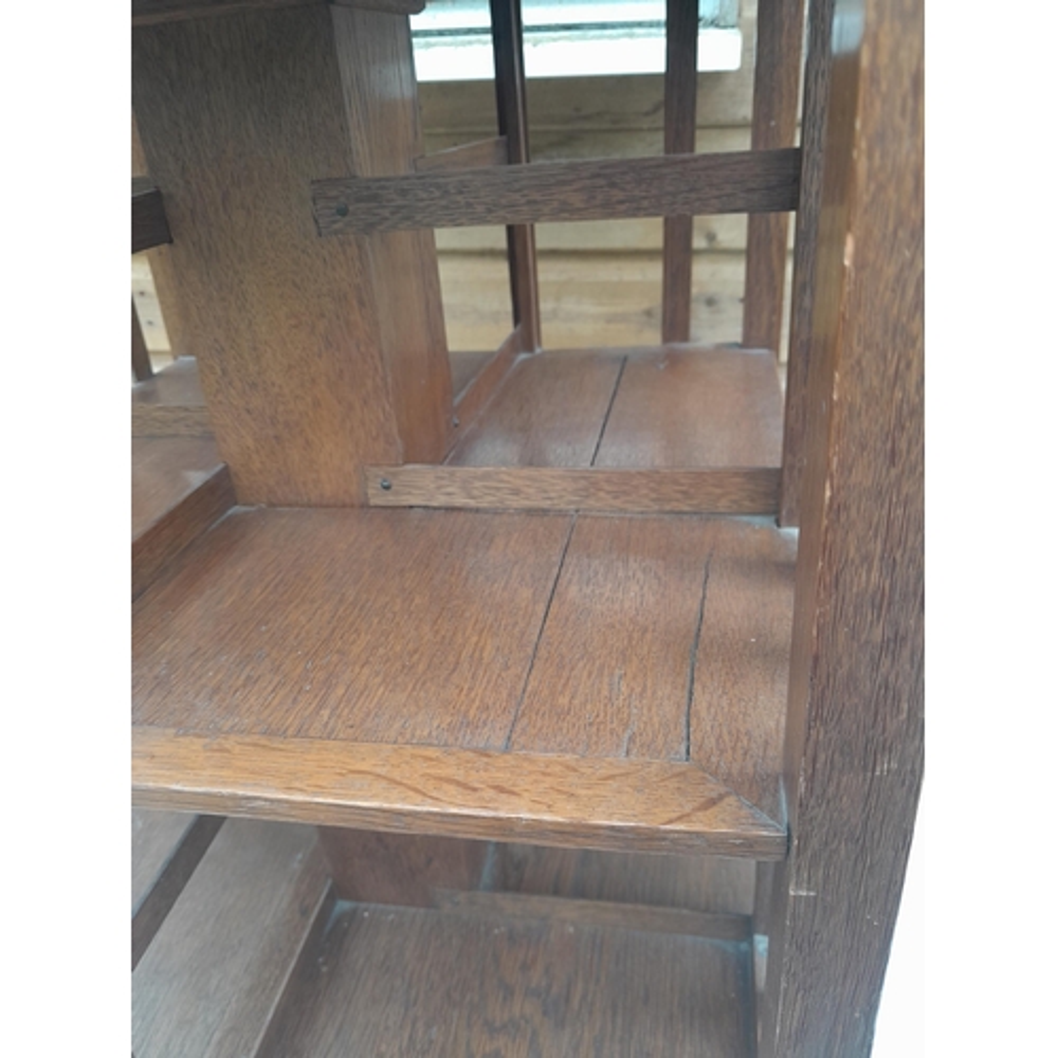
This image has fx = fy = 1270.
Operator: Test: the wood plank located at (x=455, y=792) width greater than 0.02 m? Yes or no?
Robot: yes
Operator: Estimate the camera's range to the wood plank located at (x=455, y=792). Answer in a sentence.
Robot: Its depth is about 0.562 m.
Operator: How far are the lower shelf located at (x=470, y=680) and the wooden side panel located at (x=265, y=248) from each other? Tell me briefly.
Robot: Best guess: 0.280 m.
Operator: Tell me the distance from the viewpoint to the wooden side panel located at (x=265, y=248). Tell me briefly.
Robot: Around 0.717 m.
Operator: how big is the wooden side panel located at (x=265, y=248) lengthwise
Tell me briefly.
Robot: About 0.280 m, I think.
